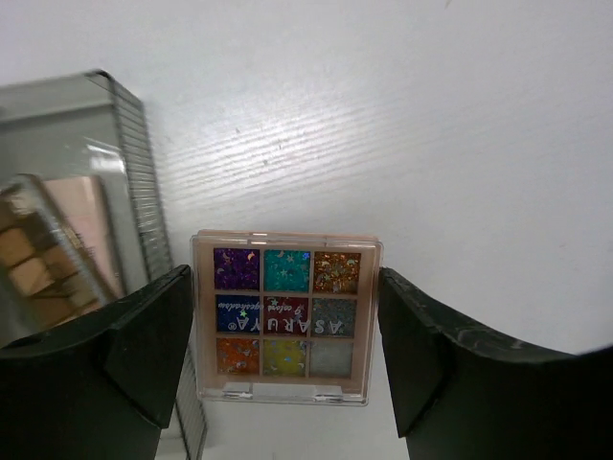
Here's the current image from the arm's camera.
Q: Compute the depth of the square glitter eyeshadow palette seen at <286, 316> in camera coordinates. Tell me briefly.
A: 0.148 meters or so.
